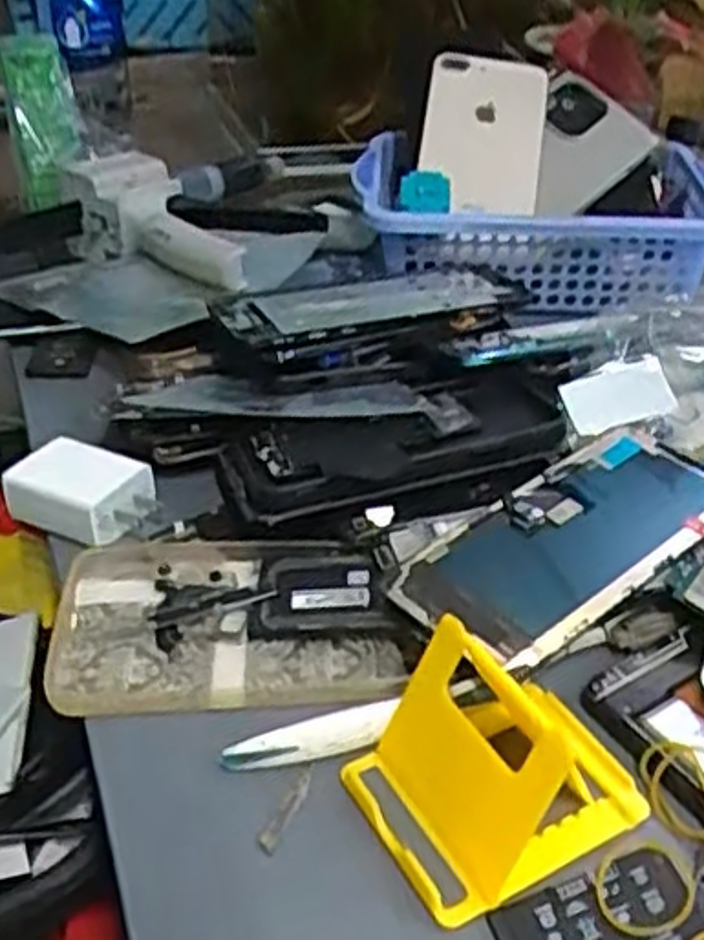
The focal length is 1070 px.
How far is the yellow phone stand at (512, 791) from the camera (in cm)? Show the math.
Endpoints: (437, 623), (592, 853)
Real span ≈ 9.0 cm
Span in the image = √((592 - 437)² + (853 - 623)²) = 277 px
Distance from the camera = focal length · real span / span in the image = 1070 · 9.0 / 277 = 34.8 cm
